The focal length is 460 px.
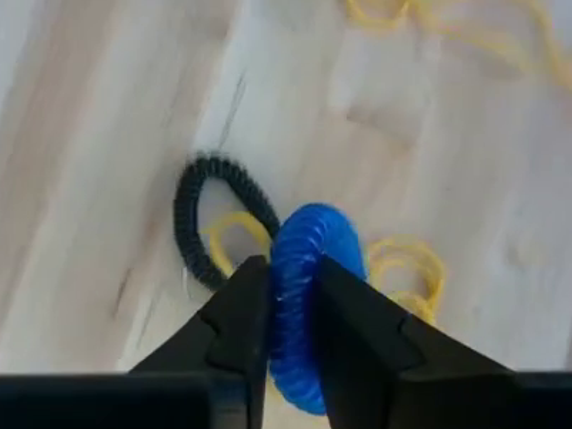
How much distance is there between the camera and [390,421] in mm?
62

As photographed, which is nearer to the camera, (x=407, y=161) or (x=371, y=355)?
(x=371, y=355)

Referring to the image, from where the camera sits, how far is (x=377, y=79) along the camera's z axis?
203 mm

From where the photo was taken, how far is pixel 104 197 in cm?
18.4

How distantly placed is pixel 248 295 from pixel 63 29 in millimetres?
150

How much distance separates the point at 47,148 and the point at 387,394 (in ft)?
0.548

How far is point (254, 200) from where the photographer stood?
0.618 ft

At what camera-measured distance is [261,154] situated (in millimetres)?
197

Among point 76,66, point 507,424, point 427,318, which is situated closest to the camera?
point 507,424

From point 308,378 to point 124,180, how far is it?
120mm

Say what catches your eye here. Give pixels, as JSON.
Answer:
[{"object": "blue coil ring", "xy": [301, 240]}, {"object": "black coil ring", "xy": [206, 217]}]

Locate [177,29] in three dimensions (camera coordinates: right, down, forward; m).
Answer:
(-0.043, -0.074, 0.182)

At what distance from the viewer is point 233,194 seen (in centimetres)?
19.1

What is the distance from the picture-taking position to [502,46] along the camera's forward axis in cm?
21.7

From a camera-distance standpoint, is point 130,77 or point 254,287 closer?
point 254,287

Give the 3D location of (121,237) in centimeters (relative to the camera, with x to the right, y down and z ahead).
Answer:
(-6.7, 0.9, 18.5)

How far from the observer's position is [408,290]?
8.21 inches

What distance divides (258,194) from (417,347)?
0.422 ft
